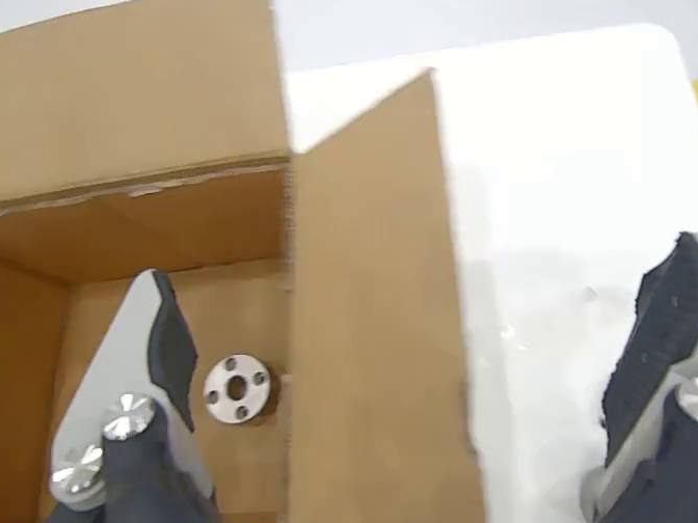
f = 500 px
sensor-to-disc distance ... 41.6 cm
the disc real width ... 5.8 cm
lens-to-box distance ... 33.3 cm
